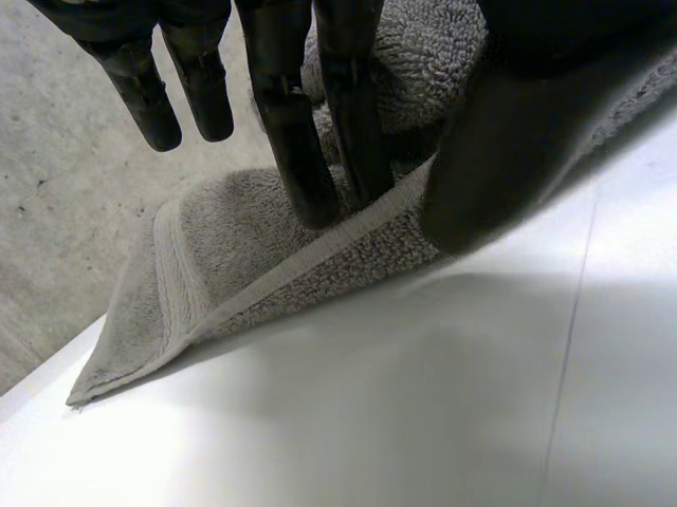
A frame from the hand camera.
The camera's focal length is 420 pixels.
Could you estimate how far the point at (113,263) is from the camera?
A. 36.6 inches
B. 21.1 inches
B
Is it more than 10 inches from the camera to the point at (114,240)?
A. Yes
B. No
A
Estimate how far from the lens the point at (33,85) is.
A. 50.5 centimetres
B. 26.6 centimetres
A
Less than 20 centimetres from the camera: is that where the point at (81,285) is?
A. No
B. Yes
A
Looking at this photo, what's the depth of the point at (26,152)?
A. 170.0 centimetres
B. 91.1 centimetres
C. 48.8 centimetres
C
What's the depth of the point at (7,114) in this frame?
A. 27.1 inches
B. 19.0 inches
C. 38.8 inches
B
